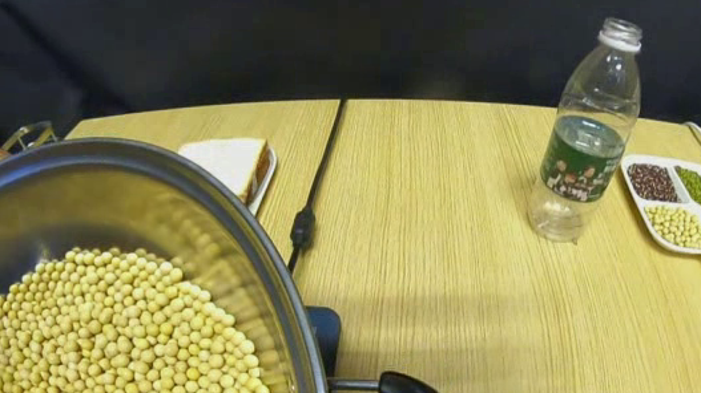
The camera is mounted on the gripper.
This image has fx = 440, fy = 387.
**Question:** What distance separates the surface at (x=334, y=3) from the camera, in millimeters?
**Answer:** The camera is 430 mm from the surface at (x=334, y=3).

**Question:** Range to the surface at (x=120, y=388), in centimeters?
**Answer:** Estimated at 14.4 cm.

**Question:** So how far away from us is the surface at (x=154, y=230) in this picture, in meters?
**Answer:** It's roughly 0.185 m from the lens.

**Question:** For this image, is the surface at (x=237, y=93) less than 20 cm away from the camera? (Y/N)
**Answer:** N

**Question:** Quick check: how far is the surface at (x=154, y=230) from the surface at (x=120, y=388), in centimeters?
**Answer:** They're about 8.4 cm apart.

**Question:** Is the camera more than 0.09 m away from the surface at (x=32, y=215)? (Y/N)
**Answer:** Y

